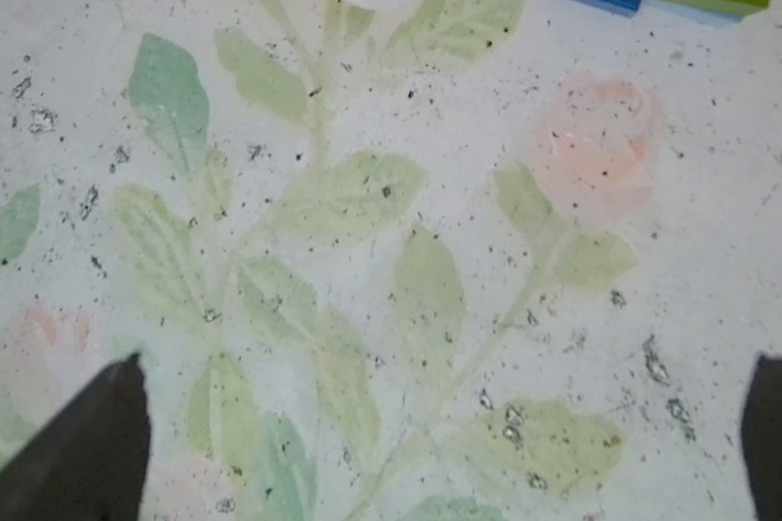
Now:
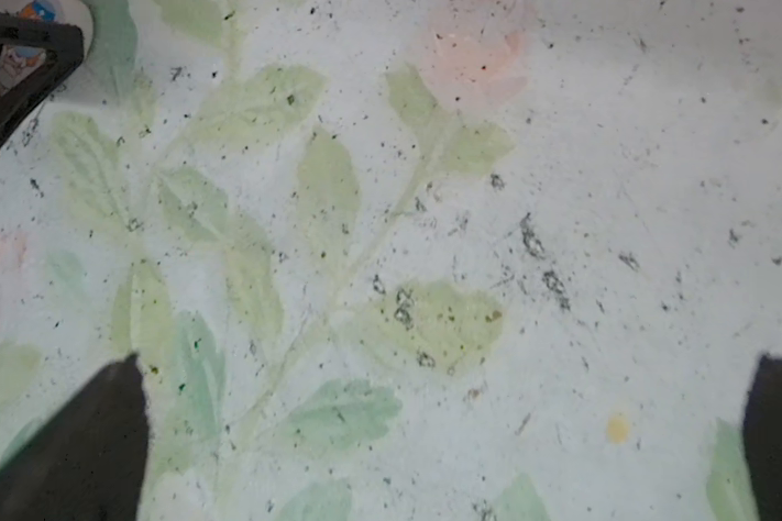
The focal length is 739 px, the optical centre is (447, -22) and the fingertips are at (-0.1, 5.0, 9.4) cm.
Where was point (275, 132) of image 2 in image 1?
[369, 226]
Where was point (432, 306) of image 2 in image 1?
[545, 426]
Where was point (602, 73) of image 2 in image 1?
[737, 189]
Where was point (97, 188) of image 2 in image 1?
[167, 272]
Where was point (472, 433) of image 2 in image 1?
out of view
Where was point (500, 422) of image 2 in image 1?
out of view
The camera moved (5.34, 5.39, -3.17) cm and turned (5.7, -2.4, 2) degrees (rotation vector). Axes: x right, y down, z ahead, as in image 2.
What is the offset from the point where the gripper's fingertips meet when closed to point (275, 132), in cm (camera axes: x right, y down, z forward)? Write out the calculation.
Match in image 1: (369, 226)
Lens distortion: small
Without the rotation = (369, 226) rotated by (-5.7, 2.4, -2) degrees = (408, 312)
Shift in y = 312 − 132 = 180 px
Pixels from centre = 312 − (-22) = 334 px
Depth = (focal length × move down − pixels from centre × move ahead) ÷ shift = (739 × 5.39 − 334 × (-3.17)) ÷ 180 = (3983.21 − (-1058.78)) ÷ 180 = 5041.99 ÷ 180 = 28.0 cm
Right of the camera ≈ -6.5 cm
Down from the camera ≈ 5.4 cm
Offset = (right, down, depth) − fingertips = (-6.5, 5.4, 28.0) − (-0.1, 5.0, 9.4) = (-6.4, 0.4, 18.6) cm
Between the fingers? no
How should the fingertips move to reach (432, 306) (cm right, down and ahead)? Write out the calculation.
Match in image 1: (545, 426)
Lens distortion: small
Without the rotation = (545, 426) rotated by (-5.7, 2.4, -2) degrees = (603, 533)
Shift in y = 533 − 306 = 227 px
Pixels from centre = 533 − (-22) = 555 px
Depth = (focal length × move down − pixels from centre × move ahead) ÷ shift = (739 × 5.39 − 555 × (-3.17)) ÷ 227 = (3983.21 − (-1759.35)) ÷ 227 = 5742.56 ÷ 227 = 25.3 cm
Right of the camera ≈ -0.5 cm
Down from the camera ≈ 10.4 cm
Offset = (right, down, depth) − fingertips = (-0.5, 10.4, 25.3) − (-0.1, 5.0, 9.4) = (-0.4, 5.4, 15.9) cm
Between the fingers? no
